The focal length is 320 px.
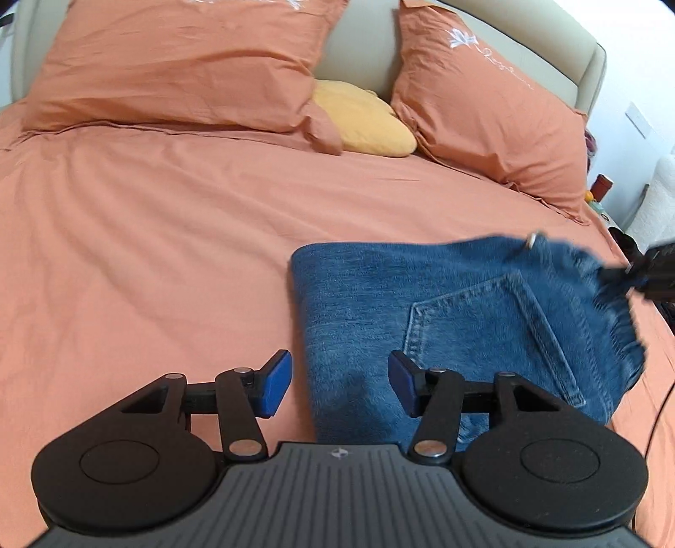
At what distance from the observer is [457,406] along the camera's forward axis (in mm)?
77

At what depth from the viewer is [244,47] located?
1.374ft

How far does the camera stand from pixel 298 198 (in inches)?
14.95

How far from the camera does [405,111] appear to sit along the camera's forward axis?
608 millimetres

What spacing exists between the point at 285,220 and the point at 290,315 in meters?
0.129

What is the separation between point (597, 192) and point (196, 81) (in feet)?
5.230

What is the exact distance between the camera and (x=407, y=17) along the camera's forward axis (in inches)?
22.40

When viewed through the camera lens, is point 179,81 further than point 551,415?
Yes

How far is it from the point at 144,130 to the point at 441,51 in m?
0.659

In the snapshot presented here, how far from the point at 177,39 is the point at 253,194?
383 millimetres

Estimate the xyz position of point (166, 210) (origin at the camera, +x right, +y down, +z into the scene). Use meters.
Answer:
(-0.195, -0.078, 0.307)

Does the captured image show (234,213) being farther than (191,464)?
Yes

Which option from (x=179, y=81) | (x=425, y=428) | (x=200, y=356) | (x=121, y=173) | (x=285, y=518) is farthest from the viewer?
(x=179, y=81)

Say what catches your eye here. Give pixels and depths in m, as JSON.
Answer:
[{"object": "orange bed", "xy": [147, 253], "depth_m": 0.261}]

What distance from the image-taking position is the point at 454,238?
415 millimetres

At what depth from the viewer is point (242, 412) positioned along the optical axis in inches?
2.91

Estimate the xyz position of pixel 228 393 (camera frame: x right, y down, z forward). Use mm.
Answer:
(-33, 34, 84)

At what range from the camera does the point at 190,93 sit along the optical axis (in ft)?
1.392
